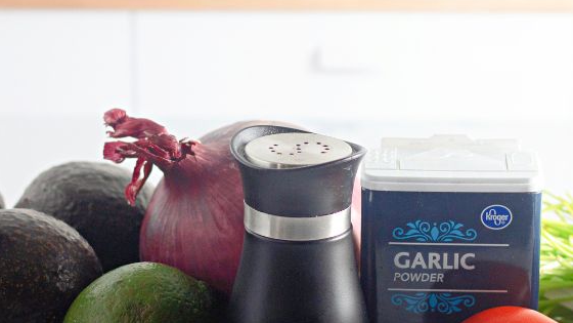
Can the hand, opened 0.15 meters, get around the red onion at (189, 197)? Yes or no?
Yes.
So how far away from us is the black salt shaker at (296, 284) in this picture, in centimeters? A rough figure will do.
Roughly 59 centimeters.
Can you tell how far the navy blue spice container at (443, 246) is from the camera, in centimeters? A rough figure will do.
Roughly 61 centimeters.
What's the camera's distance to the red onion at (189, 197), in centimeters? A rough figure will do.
Roughly 66 centimeters.
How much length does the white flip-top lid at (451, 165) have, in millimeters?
Roughly 68 millimeters.
